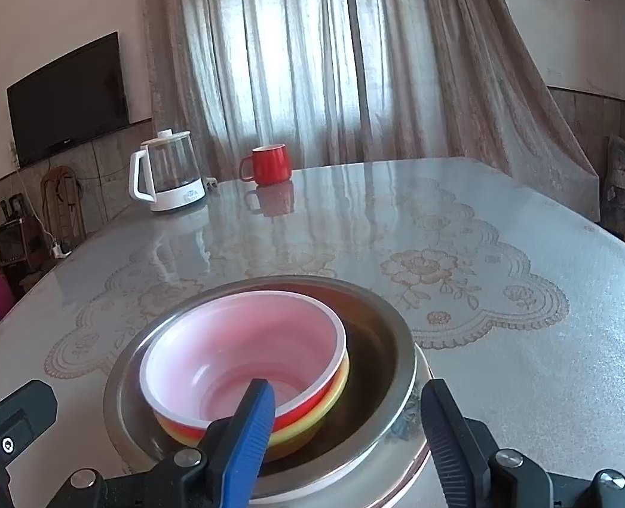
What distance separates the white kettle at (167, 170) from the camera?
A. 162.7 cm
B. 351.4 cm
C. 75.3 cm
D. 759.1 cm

C

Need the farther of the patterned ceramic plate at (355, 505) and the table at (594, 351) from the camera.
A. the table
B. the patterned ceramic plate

A

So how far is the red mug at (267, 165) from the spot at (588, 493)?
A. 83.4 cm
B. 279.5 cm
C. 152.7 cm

A

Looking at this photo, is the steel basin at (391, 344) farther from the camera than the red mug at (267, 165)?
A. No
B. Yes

A

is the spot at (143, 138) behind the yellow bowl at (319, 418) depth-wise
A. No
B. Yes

B

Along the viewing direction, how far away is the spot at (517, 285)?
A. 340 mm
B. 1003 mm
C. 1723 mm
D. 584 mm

A

